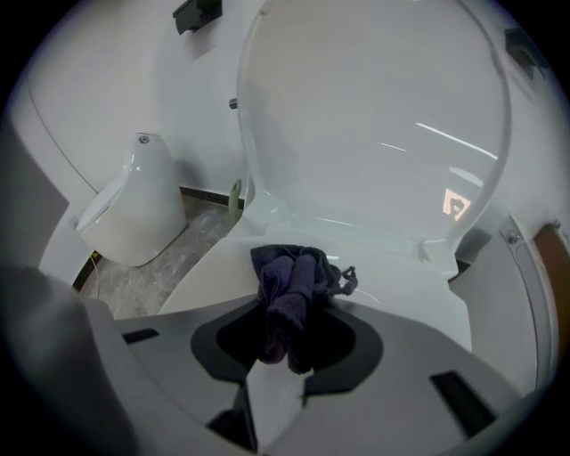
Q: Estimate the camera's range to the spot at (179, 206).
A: 0.669 m
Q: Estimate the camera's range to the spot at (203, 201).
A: 0.965 m
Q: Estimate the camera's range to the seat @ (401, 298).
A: 0.112 m
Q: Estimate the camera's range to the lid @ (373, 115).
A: 0.104 m
